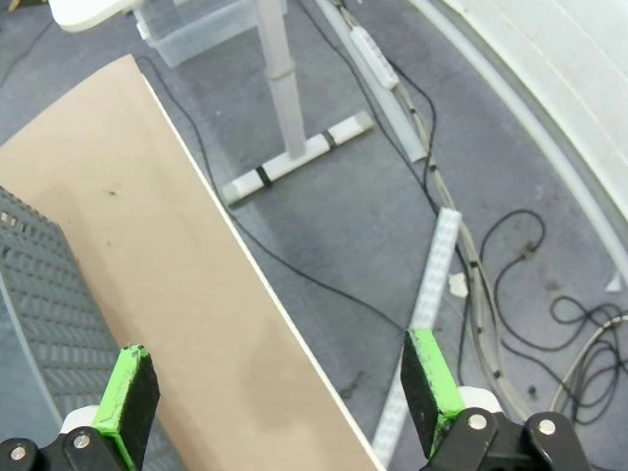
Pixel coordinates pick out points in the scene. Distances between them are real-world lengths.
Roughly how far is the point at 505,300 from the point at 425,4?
3.584 feet

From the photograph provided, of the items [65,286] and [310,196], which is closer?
[65,286]

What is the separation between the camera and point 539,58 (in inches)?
45.70

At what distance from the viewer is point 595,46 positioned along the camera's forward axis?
915mm

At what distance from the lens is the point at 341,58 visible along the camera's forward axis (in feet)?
4.661

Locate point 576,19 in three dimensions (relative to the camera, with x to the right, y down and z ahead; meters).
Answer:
(0.700, -0.573, 0.919)

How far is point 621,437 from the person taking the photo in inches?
39.46

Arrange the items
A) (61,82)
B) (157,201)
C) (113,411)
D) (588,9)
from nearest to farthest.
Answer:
(113,411)
(157,201)
(588,9)
(61,82)

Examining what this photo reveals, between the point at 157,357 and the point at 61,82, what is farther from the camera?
the point at 61,82

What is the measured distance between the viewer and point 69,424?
0.094 metres

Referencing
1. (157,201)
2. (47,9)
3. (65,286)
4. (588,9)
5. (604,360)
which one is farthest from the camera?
(47,9)

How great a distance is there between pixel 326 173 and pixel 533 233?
0.648 meters

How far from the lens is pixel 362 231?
4.070ft

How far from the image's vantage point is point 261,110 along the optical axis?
1.377 meters

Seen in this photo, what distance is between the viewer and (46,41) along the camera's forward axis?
1.566 m

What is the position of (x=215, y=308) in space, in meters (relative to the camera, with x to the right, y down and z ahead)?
(-0.072, 0.053, 0.314)

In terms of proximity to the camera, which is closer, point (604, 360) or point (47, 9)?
point (604, 360)

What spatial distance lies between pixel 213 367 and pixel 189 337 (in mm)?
29

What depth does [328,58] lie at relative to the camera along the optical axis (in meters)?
1.425

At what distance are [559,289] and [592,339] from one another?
0.612ft

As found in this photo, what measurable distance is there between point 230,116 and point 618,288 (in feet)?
4.458

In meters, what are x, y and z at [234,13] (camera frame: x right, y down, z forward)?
(-0.264, -0.762, 1.360)

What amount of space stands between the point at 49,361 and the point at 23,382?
0.512 ft
